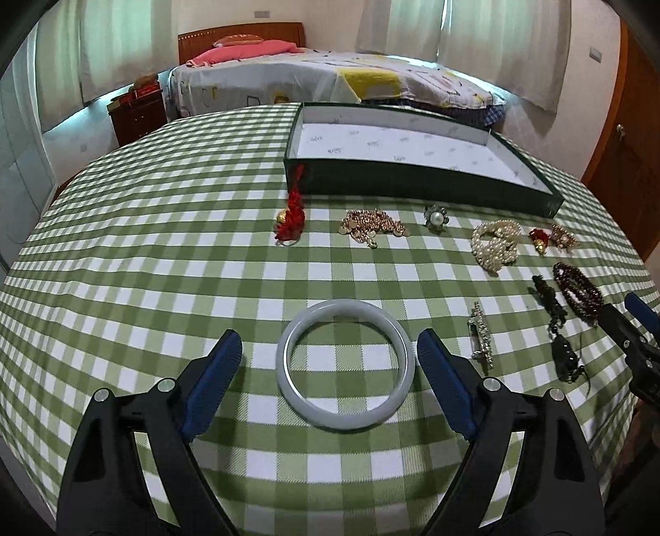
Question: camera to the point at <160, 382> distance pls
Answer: It's about 6.4 centimetres away.

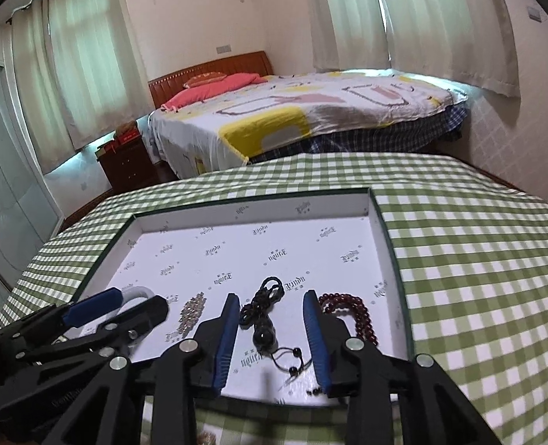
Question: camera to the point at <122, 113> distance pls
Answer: It's about 180.3 centimetres away.

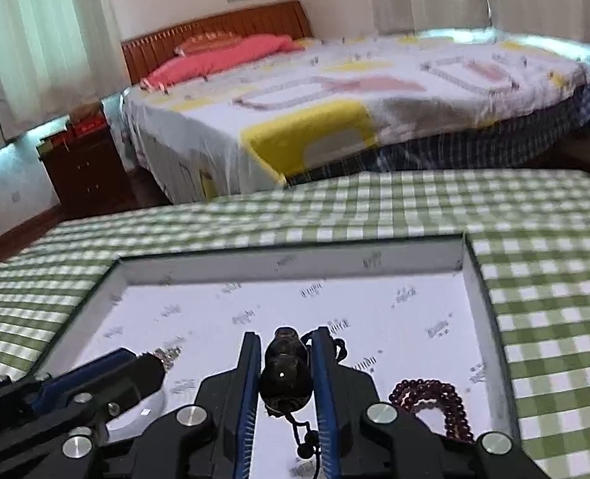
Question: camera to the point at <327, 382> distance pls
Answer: It's about 9.1 centimetres away.

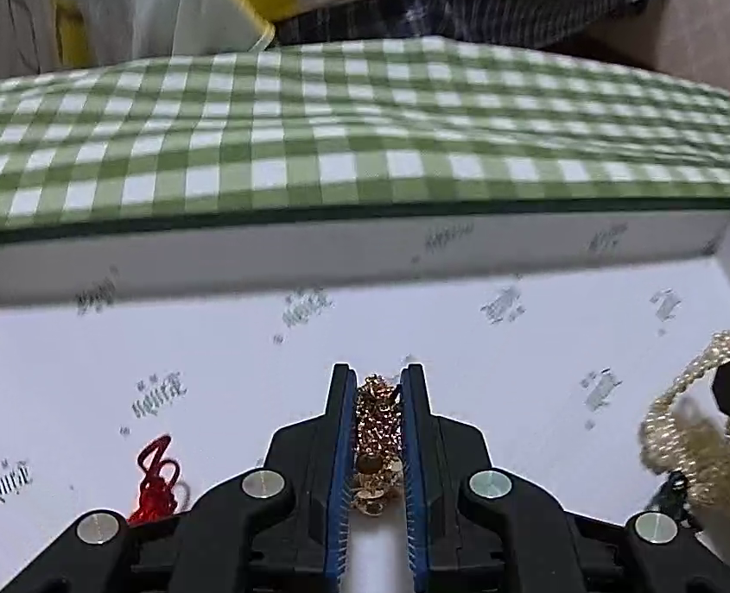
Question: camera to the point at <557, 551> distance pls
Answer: It's about 6.4 centimetres away.

